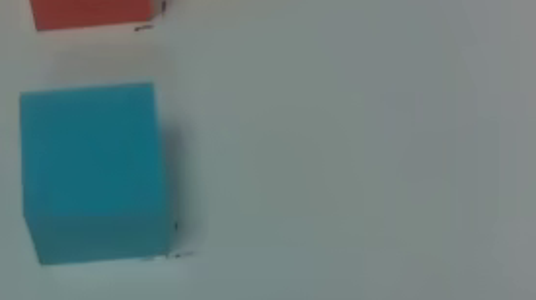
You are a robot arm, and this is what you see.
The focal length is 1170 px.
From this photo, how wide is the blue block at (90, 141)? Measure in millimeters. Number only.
41
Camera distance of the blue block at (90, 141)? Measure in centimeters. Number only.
33.9
